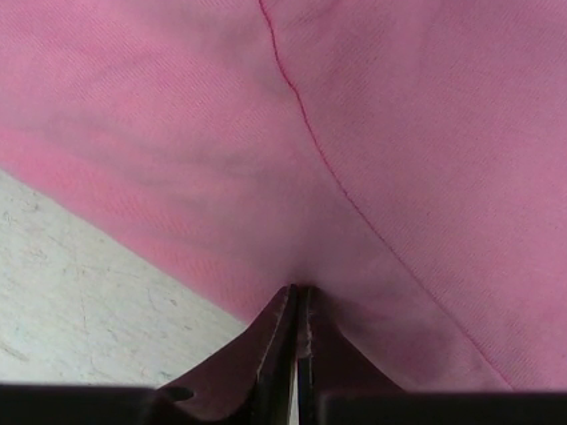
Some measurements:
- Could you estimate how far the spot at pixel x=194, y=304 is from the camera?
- 16.1 centimetres.
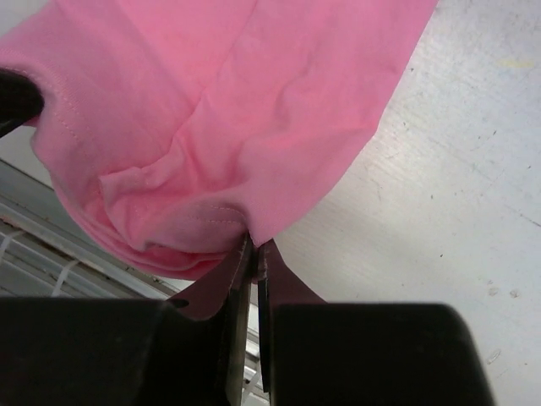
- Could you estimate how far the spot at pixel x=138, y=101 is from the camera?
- 19.9 centimetres.
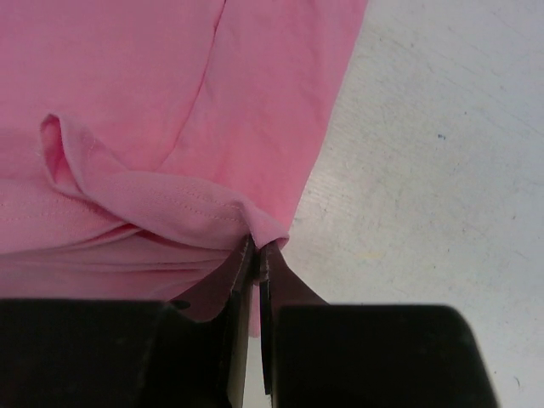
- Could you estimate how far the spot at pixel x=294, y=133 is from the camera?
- 22.7 centimetres.
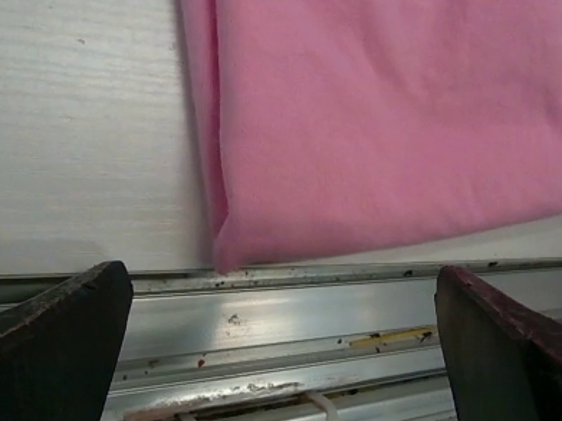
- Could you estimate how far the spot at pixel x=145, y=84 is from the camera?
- 16.3 centimetres.
